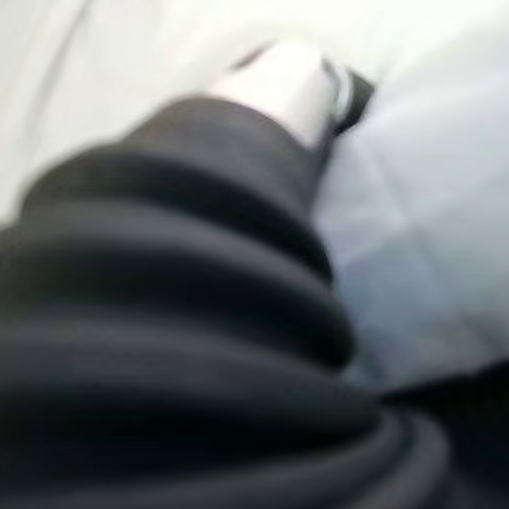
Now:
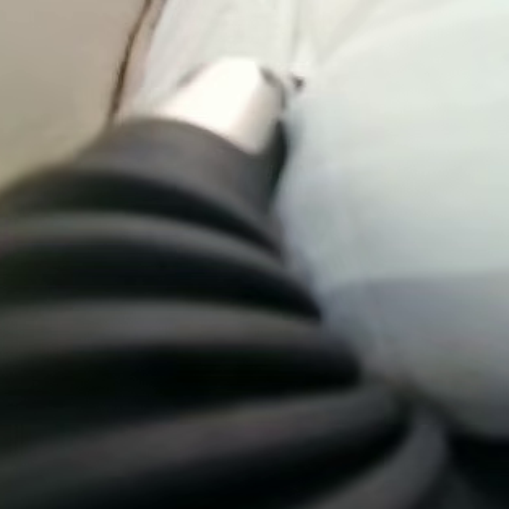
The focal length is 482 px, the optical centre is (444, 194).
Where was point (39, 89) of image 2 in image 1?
out of view
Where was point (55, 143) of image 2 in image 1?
out of view
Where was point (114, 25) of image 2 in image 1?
out of view
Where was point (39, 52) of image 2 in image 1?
out of view
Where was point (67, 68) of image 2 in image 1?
out of view
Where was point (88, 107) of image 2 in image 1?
out of view
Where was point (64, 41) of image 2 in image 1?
out of view
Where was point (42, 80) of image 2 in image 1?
out of view
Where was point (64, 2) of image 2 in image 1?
out of view
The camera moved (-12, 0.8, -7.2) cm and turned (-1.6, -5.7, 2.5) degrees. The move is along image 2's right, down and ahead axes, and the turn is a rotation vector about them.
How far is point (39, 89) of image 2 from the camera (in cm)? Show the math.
In image 1: out of view, so can't triangulate
Depth by eye ≈ 53.7 cm
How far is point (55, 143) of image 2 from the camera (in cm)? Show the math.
In image 1: out of view, so can't triangulate
Depth by eye ≈ 51.8 cm
